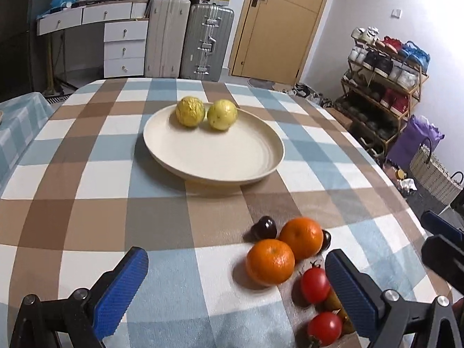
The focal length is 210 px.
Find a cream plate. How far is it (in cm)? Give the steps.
Location: (238, 155)
Edges: (144, 141), (284, 150)
Size in the image = √((284 − 144)² + (150 − 141)²) = 140 px
True size ≈ 21.8 cm
Depth = focal length × true size ÷ size in the image = 210 × 21.8 ÷ 140 = 32.7 cm
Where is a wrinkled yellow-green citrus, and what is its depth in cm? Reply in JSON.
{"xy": [190, 110], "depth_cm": 33.8}
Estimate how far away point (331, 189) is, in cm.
34.1
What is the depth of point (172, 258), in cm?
19.9
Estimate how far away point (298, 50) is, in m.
2.52
